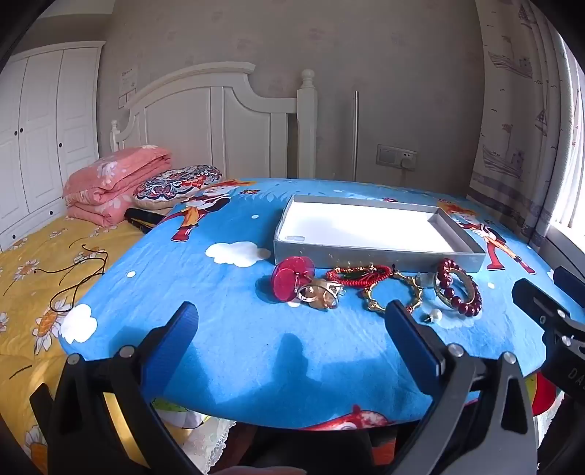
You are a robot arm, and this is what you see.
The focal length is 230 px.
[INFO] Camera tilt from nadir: 61 deg
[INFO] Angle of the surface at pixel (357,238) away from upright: 89 deg
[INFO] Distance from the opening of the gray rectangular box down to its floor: 0.030m
